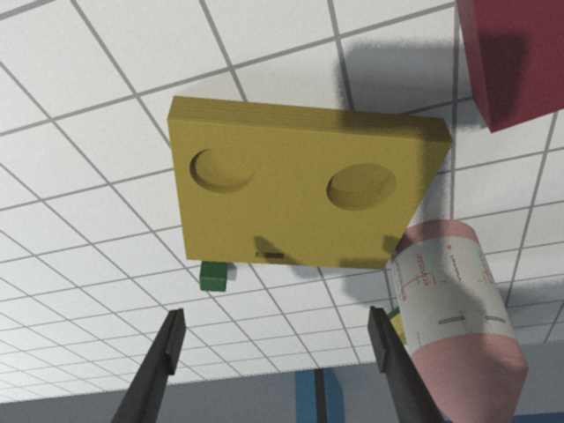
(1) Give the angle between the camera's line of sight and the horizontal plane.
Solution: 40°.
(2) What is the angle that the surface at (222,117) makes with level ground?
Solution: 90°.
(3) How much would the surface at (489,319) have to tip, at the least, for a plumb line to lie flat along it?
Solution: 0°.
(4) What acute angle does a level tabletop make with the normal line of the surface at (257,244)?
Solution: 90°.
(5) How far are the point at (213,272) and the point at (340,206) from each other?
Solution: 5 in.
